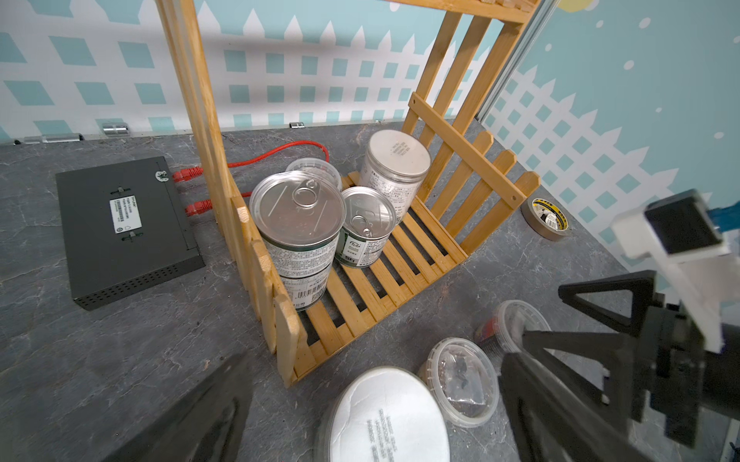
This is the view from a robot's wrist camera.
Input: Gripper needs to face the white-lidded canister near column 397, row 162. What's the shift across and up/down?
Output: right: 2.9 centimetres and up: 0.8 centimetres
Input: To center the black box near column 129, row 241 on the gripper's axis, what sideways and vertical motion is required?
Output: left: 25.1 centimetres and down: 4.7 centimetres
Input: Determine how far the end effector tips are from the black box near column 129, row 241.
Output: around 30.4 centimetres
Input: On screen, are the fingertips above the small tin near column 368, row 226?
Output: no
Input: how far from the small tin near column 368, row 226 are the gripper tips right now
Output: around 20.6 centimetres
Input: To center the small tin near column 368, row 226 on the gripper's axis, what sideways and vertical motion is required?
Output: left: 0.5 centimetres and down: 4.8 centimetres
